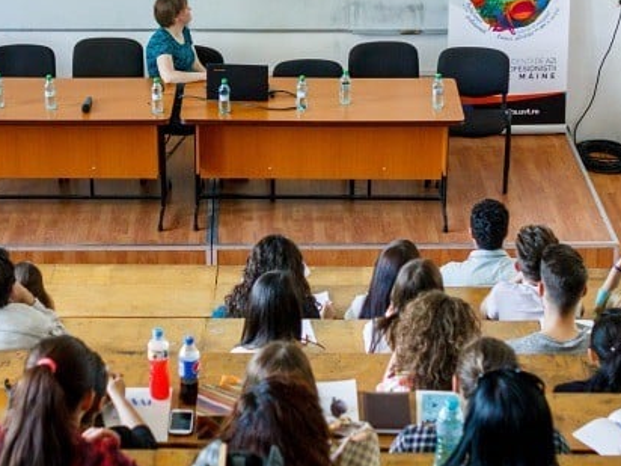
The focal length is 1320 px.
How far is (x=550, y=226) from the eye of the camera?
8086 millimetres

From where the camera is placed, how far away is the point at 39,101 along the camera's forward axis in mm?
8035

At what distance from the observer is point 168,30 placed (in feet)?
27.0

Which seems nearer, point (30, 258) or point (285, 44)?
point (30, 258)

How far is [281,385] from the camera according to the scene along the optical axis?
3321mm

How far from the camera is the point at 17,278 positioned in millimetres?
5478

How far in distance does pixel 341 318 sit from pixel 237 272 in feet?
4.24

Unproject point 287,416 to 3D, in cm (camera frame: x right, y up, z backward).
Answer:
(-6, -45, -327)

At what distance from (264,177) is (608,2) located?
2884mm

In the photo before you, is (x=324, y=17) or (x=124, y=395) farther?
(x=324, y=17)

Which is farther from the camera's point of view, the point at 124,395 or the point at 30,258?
the point at 30,258

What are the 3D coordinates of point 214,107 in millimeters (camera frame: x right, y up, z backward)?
(-574, 750, -7891)

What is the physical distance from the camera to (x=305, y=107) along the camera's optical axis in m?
7.96

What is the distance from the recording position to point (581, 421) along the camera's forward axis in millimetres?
4183

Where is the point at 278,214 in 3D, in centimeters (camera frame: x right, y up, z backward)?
(-20, 11, -821)

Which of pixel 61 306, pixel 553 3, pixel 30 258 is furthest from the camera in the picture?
pixel 553 3

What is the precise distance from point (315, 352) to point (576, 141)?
200 inches

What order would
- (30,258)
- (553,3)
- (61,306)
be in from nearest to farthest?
(61,306), (30,258), (553,3)

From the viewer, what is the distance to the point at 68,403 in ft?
11.2

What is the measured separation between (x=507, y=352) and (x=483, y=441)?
1.89 ft

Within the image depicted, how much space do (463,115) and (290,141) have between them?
3.63 feet

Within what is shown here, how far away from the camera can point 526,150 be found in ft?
30.3

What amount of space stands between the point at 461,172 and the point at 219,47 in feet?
6.29
